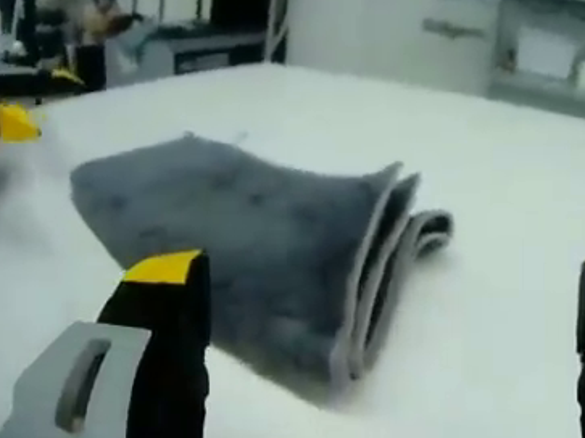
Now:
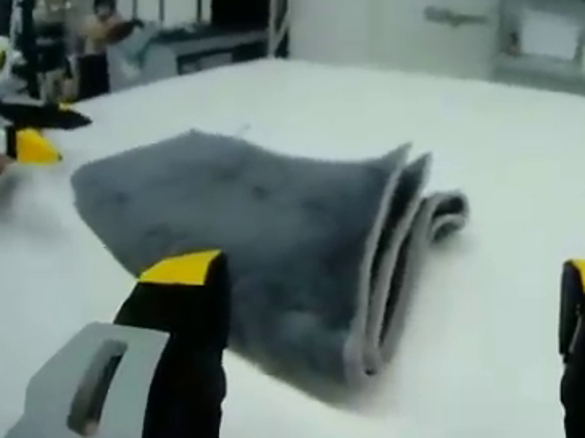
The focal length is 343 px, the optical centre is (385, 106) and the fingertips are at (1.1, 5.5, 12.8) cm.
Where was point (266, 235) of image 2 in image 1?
[259, 243]
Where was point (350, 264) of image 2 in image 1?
[339, 276]
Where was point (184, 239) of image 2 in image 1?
[180, 241]
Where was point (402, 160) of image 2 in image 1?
[392, 179]
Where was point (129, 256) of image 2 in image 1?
[124, 255]
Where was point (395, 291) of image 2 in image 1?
[380, 303]
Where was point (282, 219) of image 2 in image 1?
[275, 228]
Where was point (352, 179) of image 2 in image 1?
[343, 193]
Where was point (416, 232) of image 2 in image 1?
[402, 248]
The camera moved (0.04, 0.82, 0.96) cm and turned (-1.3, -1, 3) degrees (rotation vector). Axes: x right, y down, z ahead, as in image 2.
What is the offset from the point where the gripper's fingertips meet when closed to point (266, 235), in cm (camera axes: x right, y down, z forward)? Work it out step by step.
In image 1: (259, 243)
Lens distortion: too large to triangulate
Depth by eye: about 18.1 cm
Right of the camera: about -6.9 cm
Down from the camera: about 7.5 cm
From the fingertips = (right, down, depth) - fingertips = (-6.9, 7.5, 18.1) - (1.1, 5.5, 12.8) = (-8.0, 2.0, 5.3) cm
If I closed now, would that point be between the fingertips? no
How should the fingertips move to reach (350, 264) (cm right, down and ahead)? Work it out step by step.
In image 1: (339, 276)
Lens distortion: too large to triangulate
Depth by eye: about 16.1 cm
Right of the camera: about -1.8 cm
Down from the camera: about 8.1 cm
From the fingertips = (right, down, depth) - fingertips = (-1.8, 8.1, 16.1) - (1.1, 5.5, 12.8) = (-2.9, 2.6, 3.3) cm
If I closed now, would that point be between the fingertips? no
